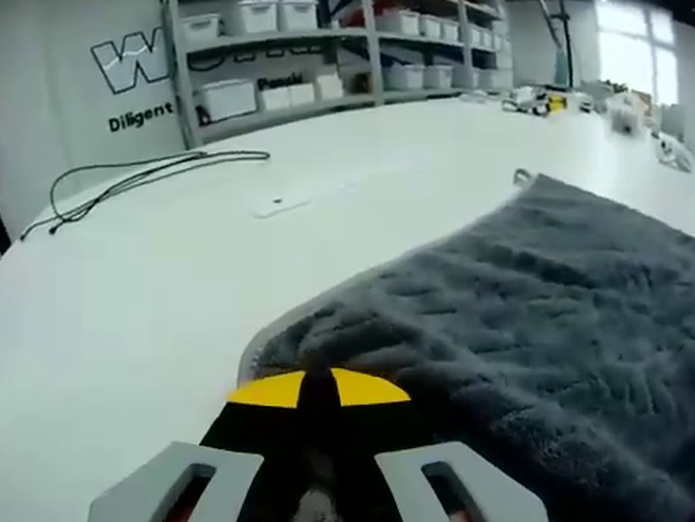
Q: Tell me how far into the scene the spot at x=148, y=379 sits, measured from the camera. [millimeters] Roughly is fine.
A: The depth is 134mm.
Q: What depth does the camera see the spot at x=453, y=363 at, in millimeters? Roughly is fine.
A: Roughly 115mm from the viewpoint.
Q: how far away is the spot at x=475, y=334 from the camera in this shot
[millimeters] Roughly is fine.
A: 133mm, roughly.
